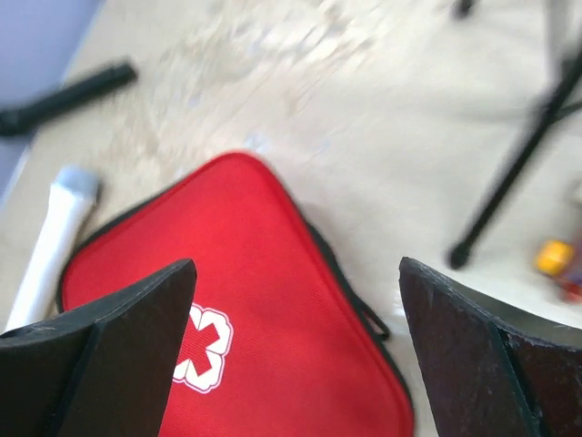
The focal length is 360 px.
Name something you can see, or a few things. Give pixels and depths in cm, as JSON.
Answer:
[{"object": "kit", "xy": [273, 328], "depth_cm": 23.7}, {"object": "white cylinder", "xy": [50, 246], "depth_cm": 40.8}]

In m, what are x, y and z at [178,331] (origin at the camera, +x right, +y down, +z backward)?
(-0.044, 0.040, -0.131)

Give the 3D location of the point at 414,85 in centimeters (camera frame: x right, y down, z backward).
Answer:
(11.9, -14.2, -36.4)

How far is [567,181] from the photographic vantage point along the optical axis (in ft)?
0.982

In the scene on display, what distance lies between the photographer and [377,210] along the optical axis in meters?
0.341

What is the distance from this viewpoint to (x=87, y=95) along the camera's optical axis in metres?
0.481

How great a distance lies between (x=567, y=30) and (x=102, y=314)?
0.440m

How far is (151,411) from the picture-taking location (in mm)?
108

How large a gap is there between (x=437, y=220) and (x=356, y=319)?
14.8cm

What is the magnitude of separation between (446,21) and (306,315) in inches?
13.48

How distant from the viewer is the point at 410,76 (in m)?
0.368

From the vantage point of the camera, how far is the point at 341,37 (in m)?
0.406

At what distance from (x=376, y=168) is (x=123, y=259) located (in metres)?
0.244

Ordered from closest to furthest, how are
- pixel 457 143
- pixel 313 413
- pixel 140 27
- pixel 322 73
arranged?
pixel 313 413 → pixel 457 143 → pixel 322 73 → pixel 140 27

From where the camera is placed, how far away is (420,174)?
338mm

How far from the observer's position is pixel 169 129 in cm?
44.3

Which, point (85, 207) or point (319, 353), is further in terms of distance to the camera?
point (85, 207)

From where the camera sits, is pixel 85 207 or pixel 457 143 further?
pixel 85 207
